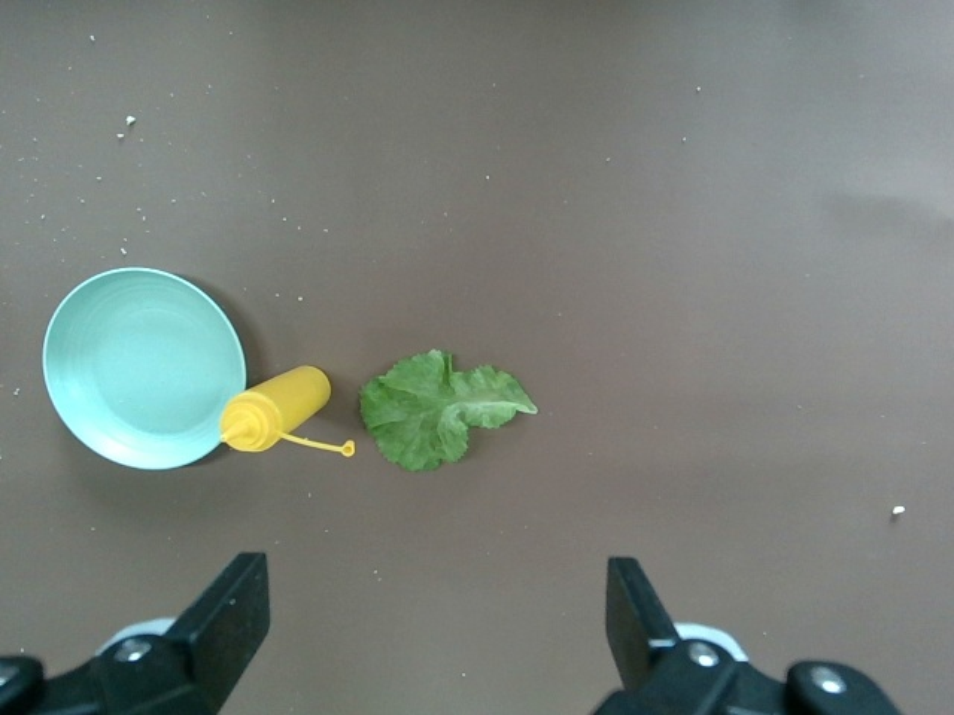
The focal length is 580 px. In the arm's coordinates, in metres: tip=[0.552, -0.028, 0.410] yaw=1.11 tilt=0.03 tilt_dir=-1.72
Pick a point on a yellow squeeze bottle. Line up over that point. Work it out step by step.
Yellow squeeze bottle: pixel (260, 417)
Where the gripper would land: (478, 369)
Offset right in the image ≈ -0.158 m
Offset up in the image ≈ -0.014 m
Image right, in the arm's axes = (cos(yaw), sin(yaw)) = (cos(1.11), sin(1.11)) = (0.445, 0.896)
Image up, in the arm's axes = (-sin(yaw), cos(yaw)) = (-0.896, 0.445)
Move = offset right × image right + offset up × image up = -0.158 × (0.445, 0.896) + (-0.014) × (-0.896, 0.445) = (-0.058, -0.148) m
New position = tip + move = (0.552, -0.028) + (-0.058, -0.148) = (0.494, -0.176) m
Length of the move = √((-0.058)² + (-0.148)²) = 0.159 m
Lined up before the move (within 0.02 m)? 0.159 ≥ 0.02, so no
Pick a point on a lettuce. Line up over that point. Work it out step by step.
Lettuce: pixel (422, 408)
Where the gripper would land: (478, 369)
Offset right in the image ≈ -0.054 m
Offset up in the image ≈ -0.037 m
Image right, in the arm's axes = (cos(yaw), sin(yaw)) = (cos(1.11), sin(1.11)) = (0.445, 0.896)
Image up, in the arm's axes = (-sin(yaw), cos(yaw)) = (-0.896, 0.445)
Move = offset right × image right + offset up × image up = -0.054 × (0.445, 0.896) + (-0.037) × (-0.896, 0.445) = (0.009, -0.065) m
New position = tip + move = (0.552, -0.028) + (0.009, -0.065) = (0.561, -0.093) m
Length of the move = √(0.009² + (-0.065)²) = 0.066 m
Lined up before the move (within 0.02 m)? 0.066 ≥ 0.02, so no
